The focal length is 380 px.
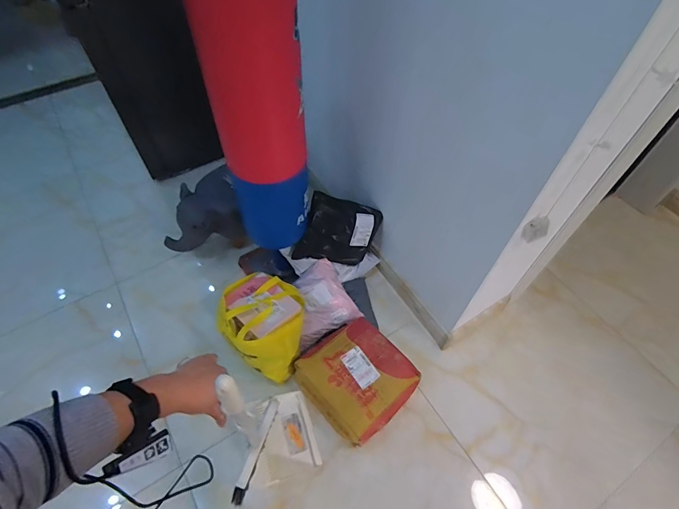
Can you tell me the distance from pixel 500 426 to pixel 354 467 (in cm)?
52.2

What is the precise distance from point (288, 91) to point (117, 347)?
1.286m

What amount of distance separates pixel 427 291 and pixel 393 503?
27.42 inches

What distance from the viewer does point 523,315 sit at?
150.3cm

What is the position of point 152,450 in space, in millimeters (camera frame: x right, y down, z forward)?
(-227, 238, 465)

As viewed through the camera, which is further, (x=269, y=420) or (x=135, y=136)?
(x=135, y=136)

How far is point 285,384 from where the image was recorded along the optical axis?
4.448ft

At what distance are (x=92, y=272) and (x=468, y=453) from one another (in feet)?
5.475

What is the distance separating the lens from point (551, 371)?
1.365m

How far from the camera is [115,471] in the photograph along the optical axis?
0.430m

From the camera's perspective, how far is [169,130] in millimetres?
1840

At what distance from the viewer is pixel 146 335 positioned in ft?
5.238

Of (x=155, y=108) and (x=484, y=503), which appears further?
(x=155, y=108)

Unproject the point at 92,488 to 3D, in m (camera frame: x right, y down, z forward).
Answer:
(-0.782, 0.741, 1.212)

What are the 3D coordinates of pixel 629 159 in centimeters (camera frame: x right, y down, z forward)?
(70.6, -23.1, 93.2)

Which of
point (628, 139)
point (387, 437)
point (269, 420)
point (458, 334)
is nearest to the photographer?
point (628, 139)

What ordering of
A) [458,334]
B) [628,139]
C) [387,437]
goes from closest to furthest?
1. [628,139]
2. [387,437]
3. [458,334]

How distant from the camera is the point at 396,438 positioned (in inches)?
49.65

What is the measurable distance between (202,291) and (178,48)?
102.6cm

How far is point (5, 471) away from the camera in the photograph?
0.324m

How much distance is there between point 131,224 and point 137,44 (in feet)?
2.780

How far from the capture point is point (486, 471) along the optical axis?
1.256 meters

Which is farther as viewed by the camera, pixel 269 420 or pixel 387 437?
pixel 387 437
